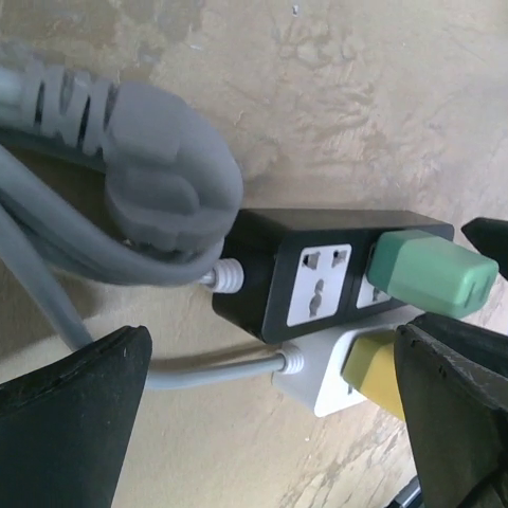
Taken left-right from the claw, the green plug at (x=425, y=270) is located 0.064 m to the right.
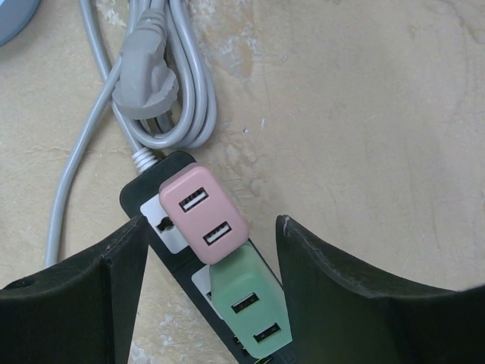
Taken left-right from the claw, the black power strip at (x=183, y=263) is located 0.016 m to the left.
